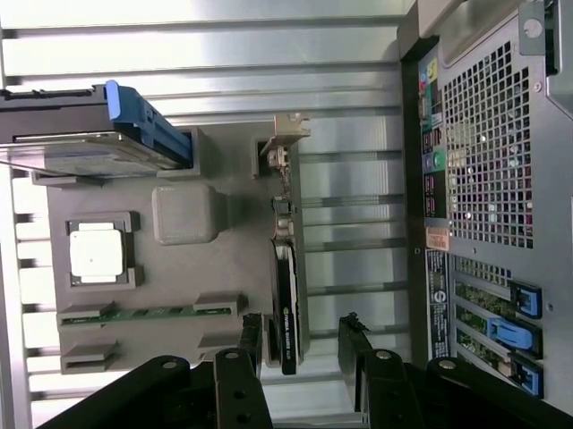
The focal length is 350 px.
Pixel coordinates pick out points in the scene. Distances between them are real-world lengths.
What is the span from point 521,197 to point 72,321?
1.060 feet

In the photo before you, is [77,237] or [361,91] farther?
[361,91]

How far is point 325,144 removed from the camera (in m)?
0.312

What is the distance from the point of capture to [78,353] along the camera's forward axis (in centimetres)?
28.2

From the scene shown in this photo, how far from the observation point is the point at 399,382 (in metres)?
0.088

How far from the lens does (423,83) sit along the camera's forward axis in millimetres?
284

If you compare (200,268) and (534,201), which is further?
(200,268)

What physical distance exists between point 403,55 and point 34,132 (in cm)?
26.5

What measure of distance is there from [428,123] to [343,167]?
0.253 ft

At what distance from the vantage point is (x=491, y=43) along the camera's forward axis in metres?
0.199

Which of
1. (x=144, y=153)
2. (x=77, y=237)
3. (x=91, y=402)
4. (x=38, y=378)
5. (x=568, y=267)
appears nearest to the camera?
(x=91, y=402)

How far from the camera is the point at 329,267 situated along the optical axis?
1.037 feet

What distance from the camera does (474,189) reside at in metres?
0.227

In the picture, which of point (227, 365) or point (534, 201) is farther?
point (534, 201)

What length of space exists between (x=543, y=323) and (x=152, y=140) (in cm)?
22.0

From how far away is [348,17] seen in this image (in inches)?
12.09

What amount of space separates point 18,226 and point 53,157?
0.159 m

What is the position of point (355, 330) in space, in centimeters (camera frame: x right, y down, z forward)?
(2.7, 4.3, 13.4)

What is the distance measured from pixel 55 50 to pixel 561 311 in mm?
403

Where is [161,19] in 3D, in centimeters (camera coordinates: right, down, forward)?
(-10.8, -17.4, 30.3)

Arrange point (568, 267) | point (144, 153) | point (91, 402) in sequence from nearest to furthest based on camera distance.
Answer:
point (91, 402) → point (568, 267) → point (144, 153)

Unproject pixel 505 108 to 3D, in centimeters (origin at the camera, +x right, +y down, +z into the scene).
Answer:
(11.9, -6.0, 18.9)

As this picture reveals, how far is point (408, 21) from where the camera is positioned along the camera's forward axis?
278 mm
